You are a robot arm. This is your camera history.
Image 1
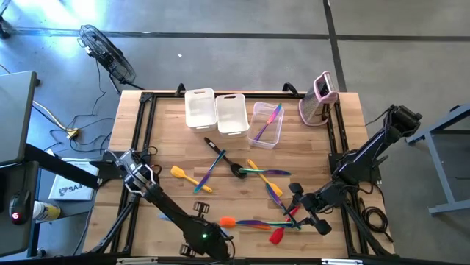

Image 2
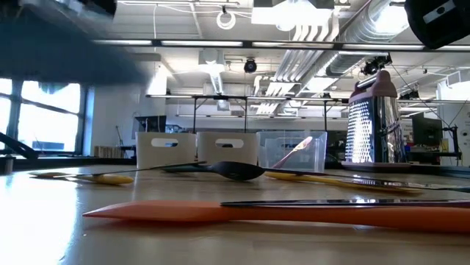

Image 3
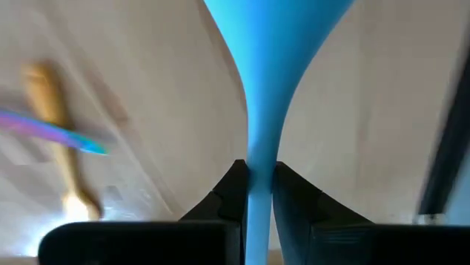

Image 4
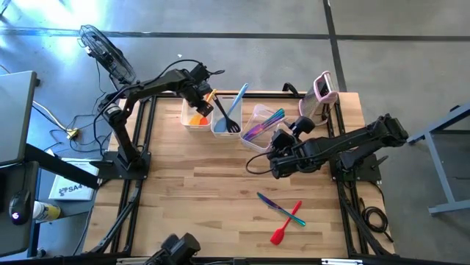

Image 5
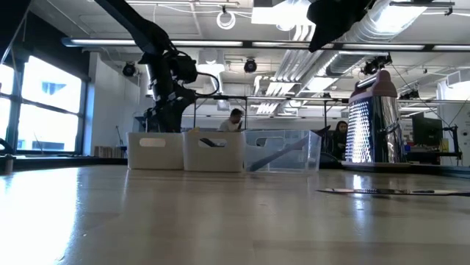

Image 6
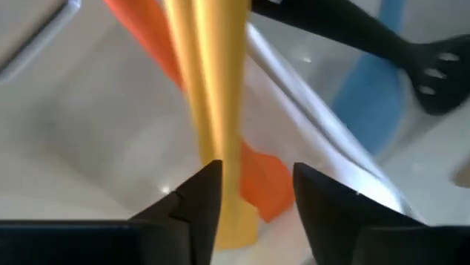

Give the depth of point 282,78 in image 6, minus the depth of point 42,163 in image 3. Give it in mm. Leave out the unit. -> -62
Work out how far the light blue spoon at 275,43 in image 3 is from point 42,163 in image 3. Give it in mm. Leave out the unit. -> 255
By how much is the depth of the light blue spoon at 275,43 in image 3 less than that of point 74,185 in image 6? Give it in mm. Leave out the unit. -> 104
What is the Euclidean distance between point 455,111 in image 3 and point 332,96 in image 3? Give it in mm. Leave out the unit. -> 74
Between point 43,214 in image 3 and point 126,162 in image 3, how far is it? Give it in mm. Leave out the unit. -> 172
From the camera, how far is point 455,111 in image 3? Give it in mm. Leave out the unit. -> 144
